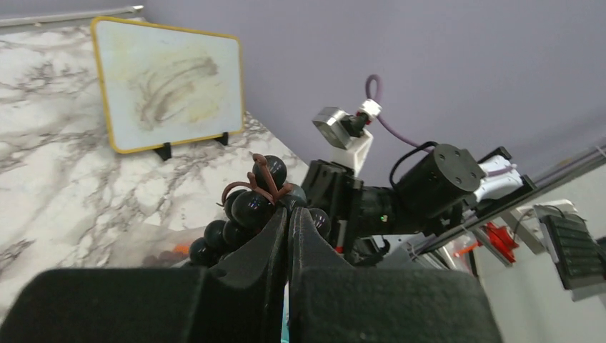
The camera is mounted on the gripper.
Which is further off, pixel <91, 167> or pixel <561, 53>?
Answer:
Pixel <561, 53>
Pick the farther one: pixel <196, 146> or pixel <292, 179>.
Answer:
Pixel <292, 179>
Give me the range from the camera to pixel <374, 253>. (Unit: cm)
Answer:
Roughly 59.4 centimetres
For this image, determine the depth of pixel <493, 67>. (Unit: cm)
Answer:
Roughly 64.0 centimetres
In three-dimensional space, how far apart are pixel <561, 53> and pixel <196, 146>? (Unit: cm)
Answer:
Roughly 74.8 centimetres
What's the depth of pixel <587, 126> in this frame? (Unit: cm)
Answer:
Roughly 63.6 centimetres
